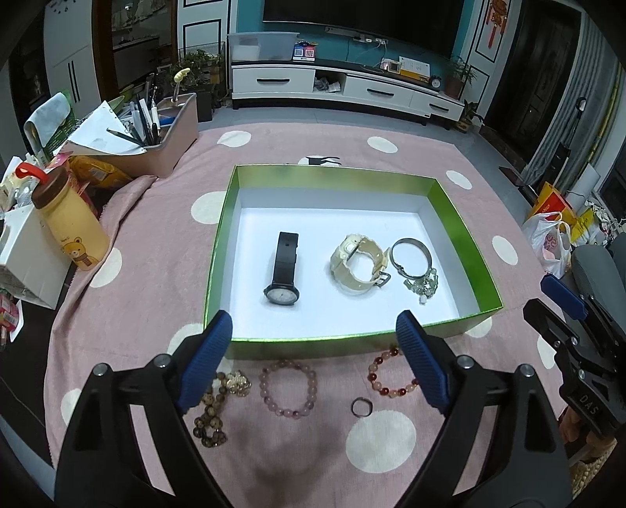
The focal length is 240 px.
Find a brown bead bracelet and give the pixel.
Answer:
(214, 406)

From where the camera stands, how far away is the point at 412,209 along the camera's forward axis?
0.348 metres

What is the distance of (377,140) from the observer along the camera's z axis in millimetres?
503

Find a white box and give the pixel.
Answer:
(23,258)

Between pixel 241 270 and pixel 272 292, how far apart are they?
59 millimetres

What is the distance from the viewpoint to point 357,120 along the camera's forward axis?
1623 mm

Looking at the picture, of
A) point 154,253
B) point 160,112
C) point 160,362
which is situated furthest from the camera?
point 160,112

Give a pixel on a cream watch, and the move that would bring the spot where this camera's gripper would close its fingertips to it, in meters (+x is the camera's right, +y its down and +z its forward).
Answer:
[358,266], offset (0.054, -0.012, 0.152)

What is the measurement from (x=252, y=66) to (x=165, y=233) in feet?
5.270

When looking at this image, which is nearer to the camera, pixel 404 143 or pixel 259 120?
pixel 404 143

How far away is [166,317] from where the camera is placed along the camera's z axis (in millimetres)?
215

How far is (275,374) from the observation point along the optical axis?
0.653 ft

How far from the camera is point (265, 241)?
28.9 cm

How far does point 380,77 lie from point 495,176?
1229mm

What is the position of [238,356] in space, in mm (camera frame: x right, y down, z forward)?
(-66, 97, 189)

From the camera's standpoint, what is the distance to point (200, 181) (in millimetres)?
349

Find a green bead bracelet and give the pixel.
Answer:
(422, 285)

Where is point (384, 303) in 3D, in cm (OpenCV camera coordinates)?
(8.0, 6.2, 25.6)

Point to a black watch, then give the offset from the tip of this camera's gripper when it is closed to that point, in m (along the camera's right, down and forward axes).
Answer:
[283,270], offset (-0.026, -0.014, 0.086)

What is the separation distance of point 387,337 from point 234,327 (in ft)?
0.470

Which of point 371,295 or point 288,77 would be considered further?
point 288,77

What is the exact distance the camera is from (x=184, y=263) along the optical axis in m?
0.258

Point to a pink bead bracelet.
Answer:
[288,387]
